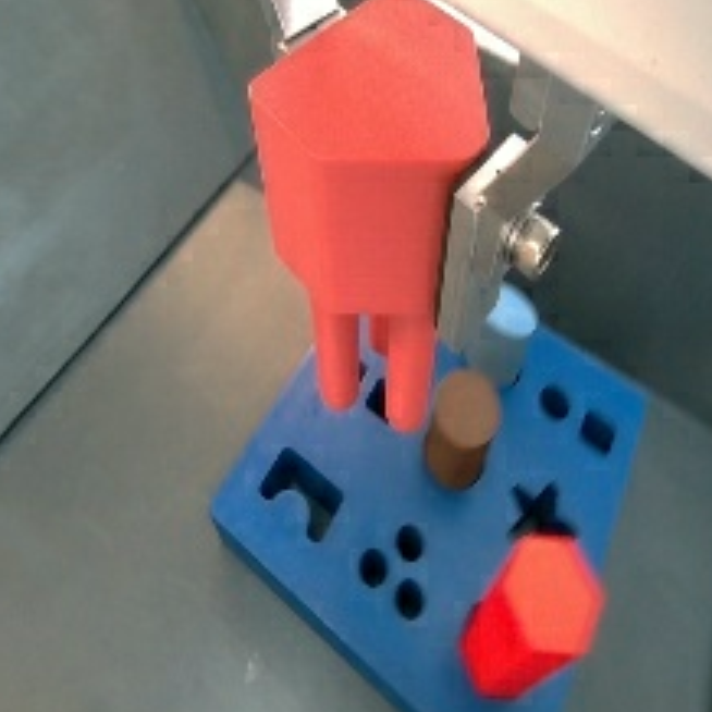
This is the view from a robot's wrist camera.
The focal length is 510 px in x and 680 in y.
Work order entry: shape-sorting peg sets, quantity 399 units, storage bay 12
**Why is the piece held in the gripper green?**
It isn't green; it's red.

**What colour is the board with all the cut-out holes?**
The board with the cut-out holes is blue.

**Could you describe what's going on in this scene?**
A metal gripper is holding a chunky piece with several rounded pegs pointing down, above a board full of shaped holes. A few other pieces already stand on the board, which rests on a plain grey surface.

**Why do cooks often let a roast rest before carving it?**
Resting helps the meat hold on to its juices when it is sliced.

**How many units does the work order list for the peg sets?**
399 units

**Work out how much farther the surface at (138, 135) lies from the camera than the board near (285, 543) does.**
15 centimeters farther.

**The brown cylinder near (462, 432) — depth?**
Depth: 31 centimeters.

